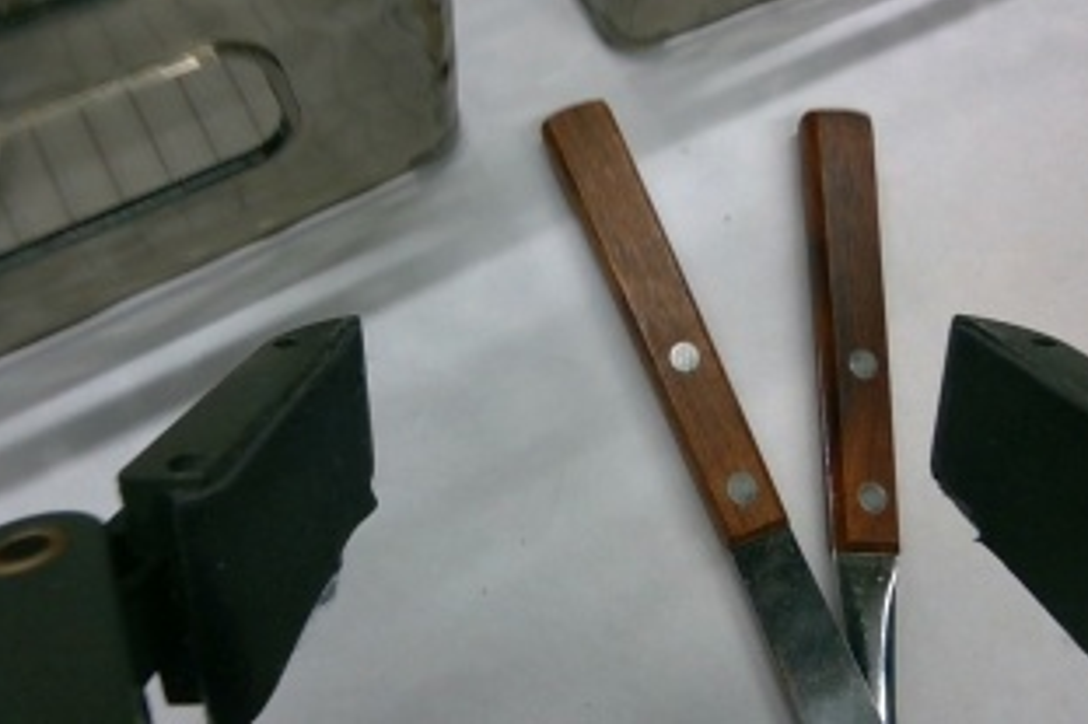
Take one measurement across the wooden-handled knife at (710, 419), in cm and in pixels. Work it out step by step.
Real size ≈ 1.3 cm
Edge pixels: (678, 434), (739, 407)
Size in the image = √((739 − 678)² + (434 − 407)²) = 67 px
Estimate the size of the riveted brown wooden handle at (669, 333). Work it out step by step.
Real size ≈ 9.5 cm
Edge pixels: (569, 108), (758, 533)
Size in the image = √((758 − 569)² + (533 − 108)²) = 465 px
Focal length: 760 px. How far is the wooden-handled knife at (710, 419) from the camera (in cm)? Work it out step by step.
Depth = focal length × real size ÷ size in the image = 760 × 1.3 ÷ 67 = 14.7 cm
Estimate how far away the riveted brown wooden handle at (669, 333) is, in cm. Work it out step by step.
Depth = focal length × real size ÷ size in the image = 760 × 9.5 ÷ 465 = 15.5 cm
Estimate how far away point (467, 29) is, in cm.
17.9
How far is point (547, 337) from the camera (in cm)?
15.8
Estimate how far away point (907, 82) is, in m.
0.190
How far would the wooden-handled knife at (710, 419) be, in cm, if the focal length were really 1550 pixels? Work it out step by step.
Depth = focal length × real size ÷ size in the image = 1550 × 1.3 ÷ 67 = 30.1 cm
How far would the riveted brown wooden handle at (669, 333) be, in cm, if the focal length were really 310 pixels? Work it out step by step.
Depth = focal length × real size ÷ size in the image = 310 × 9.5 ÷ 465 = 6.3 cm
